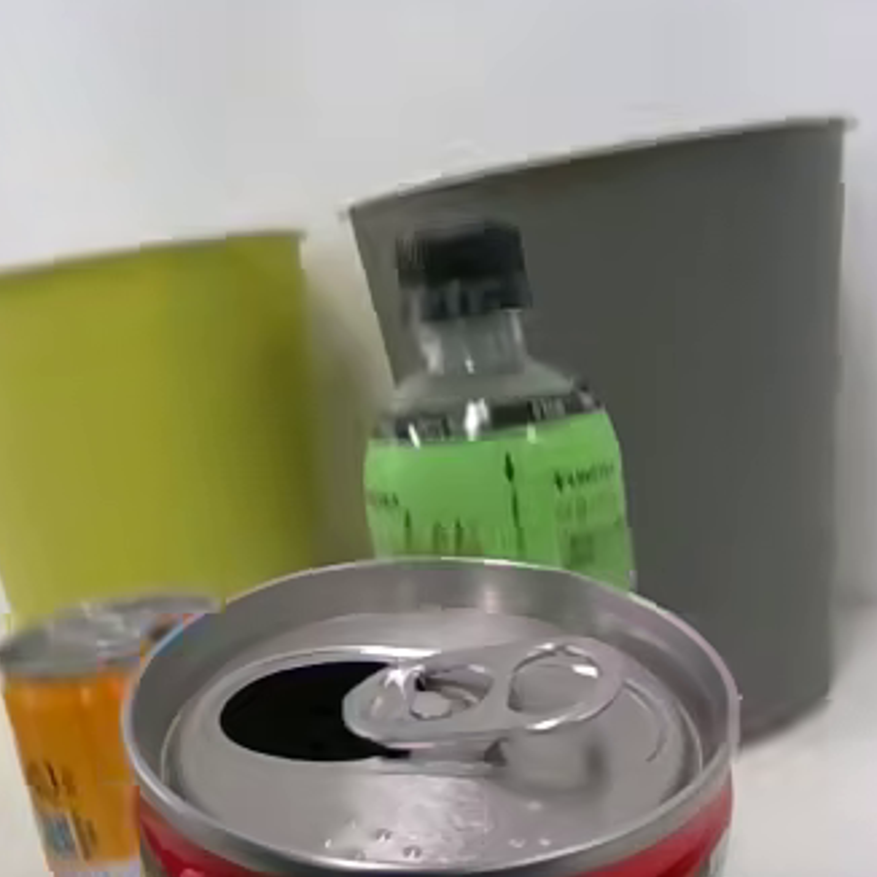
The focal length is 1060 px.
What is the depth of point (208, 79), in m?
0.570
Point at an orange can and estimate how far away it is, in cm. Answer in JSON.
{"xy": [65, 692], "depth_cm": 21.7}
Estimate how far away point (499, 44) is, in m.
0.515
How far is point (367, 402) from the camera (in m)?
0.598
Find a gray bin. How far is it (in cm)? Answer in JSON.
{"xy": [708, 302], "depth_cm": 35.8}
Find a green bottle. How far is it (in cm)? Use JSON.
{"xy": [482, 447], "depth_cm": 23.3}
